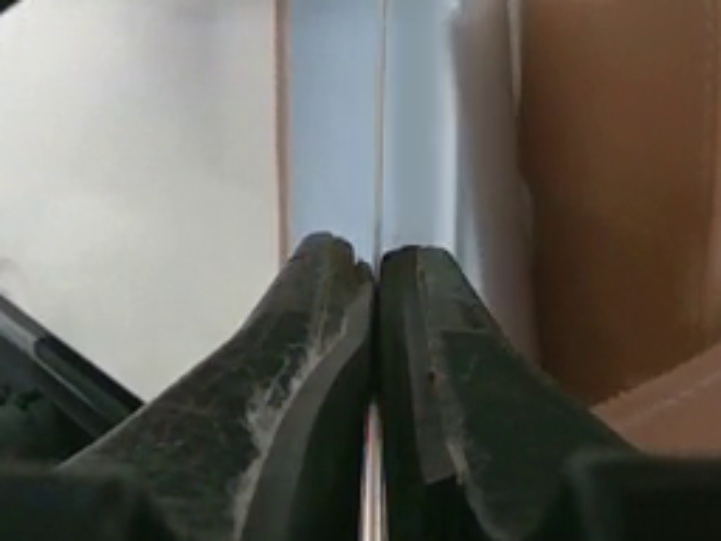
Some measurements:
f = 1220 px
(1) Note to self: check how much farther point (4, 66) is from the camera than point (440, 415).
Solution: 42.6cm
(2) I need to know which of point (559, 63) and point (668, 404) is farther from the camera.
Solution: point (559, 63)
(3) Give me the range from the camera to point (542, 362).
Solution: 23.2cm
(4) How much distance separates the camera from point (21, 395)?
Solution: 52.5cm
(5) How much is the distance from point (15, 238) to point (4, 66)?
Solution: 7.7cm
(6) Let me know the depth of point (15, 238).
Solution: 54.2cm
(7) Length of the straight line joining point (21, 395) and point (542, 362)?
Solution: 34.4cm
